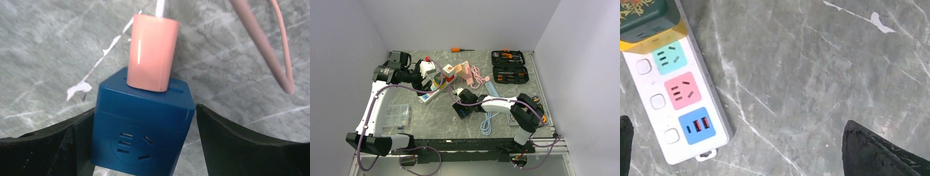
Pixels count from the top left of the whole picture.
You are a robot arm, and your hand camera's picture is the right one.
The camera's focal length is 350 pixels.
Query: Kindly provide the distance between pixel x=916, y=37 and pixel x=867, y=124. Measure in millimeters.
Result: Straight line: 113 mm.
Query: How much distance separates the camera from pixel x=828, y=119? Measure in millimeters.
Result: The camera is 415 mm from pixel x=828, y=119.
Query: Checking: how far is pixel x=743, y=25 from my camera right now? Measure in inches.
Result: Estimated at 16 in.
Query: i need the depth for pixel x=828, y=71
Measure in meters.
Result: 0.41 m or so.
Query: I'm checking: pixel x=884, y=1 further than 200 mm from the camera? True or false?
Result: True.
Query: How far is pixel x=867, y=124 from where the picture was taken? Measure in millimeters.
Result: Depth: 414 mm.
